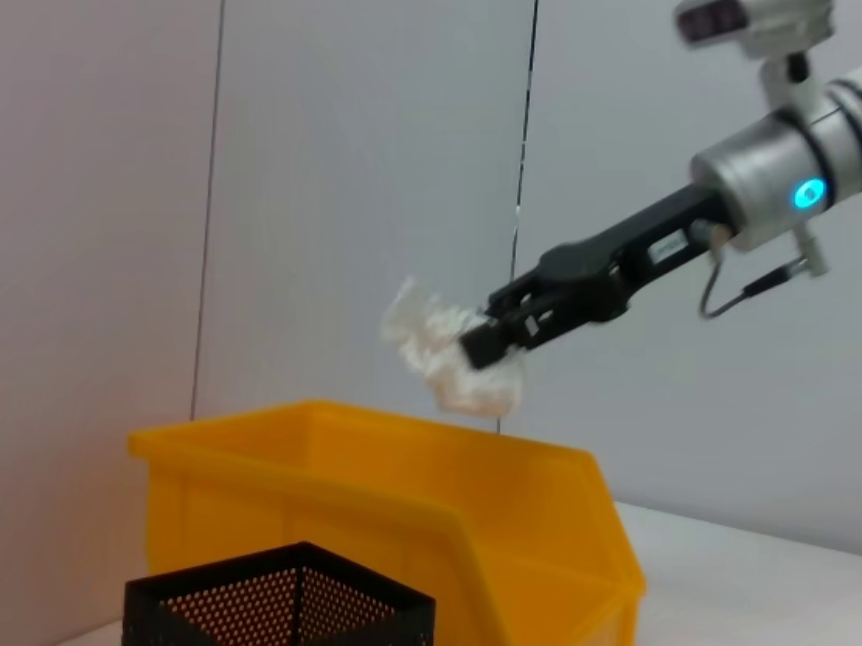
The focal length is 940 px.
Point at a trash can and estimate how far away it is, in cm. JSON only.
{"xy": [390, 497], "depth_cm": 38.7}
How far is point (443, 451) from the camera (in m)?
0.524
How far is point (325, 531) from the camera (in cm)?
40.6
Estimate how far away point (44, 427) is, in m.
0.476
